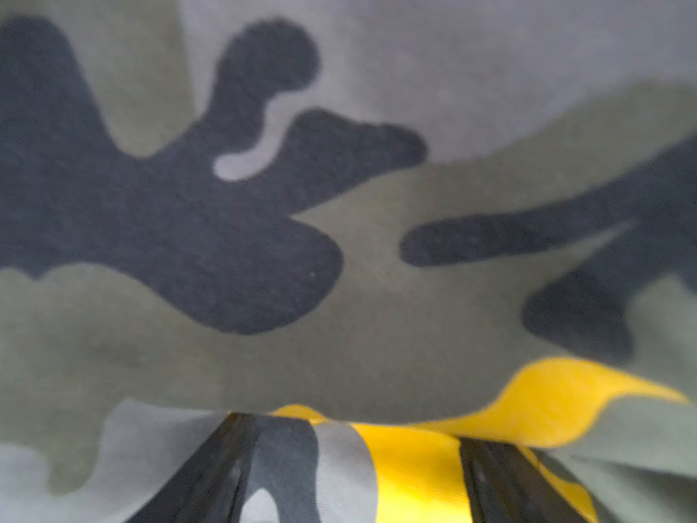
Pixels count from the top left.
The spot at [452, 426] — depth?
8.2 centimeters.

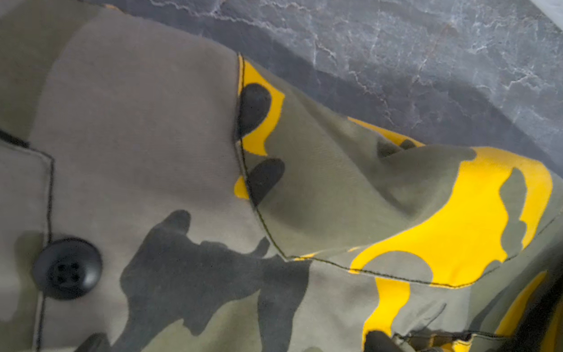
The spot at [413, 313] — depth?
20.0 centimeters.

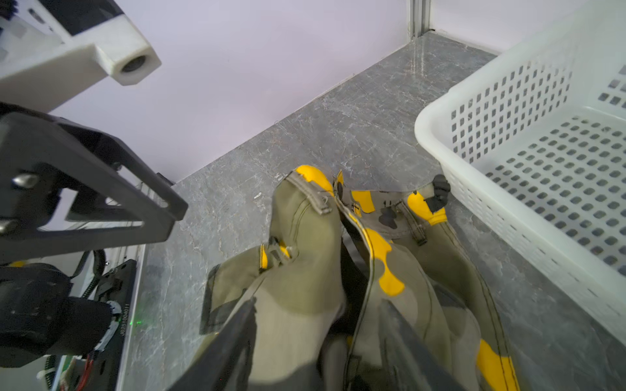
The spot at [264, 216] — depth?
35.7 centimeters.

